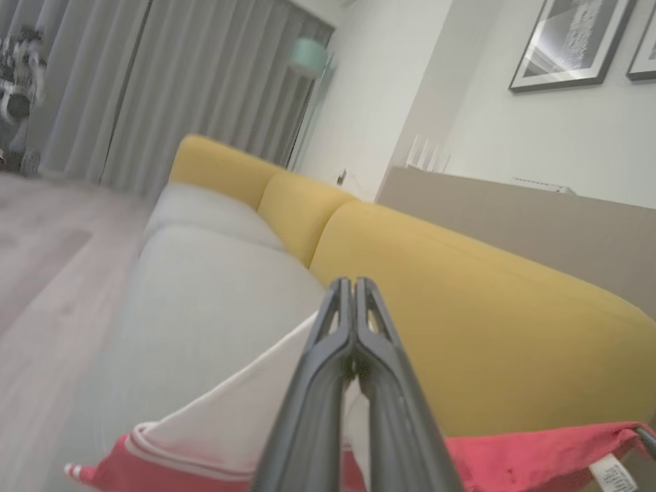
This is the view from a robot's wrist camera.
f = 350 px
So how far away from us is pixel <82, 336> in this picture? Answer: The camera is 1.06 m from pixel <82, 336>.
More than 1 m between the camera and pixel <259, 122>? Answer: yes
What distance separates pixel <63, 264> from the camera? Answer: Its depth is about 1.45 m.
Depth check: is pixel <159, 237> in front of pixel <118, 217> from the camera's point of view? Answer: yes
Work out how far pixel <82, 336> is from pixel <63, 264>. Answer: Close to 0.54 m.
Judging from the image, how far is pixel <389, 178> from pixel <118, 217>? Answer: ~1.74 m
